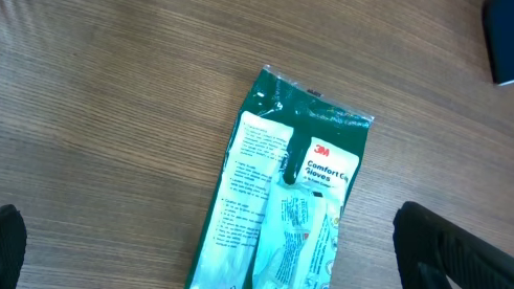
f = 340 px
left/right distance from the fingertips to the package at (298, 135)
right by 75 mm
Advance the TCP 300 mm along its approach direction: would it remain short of the package at (298, 135)?
no
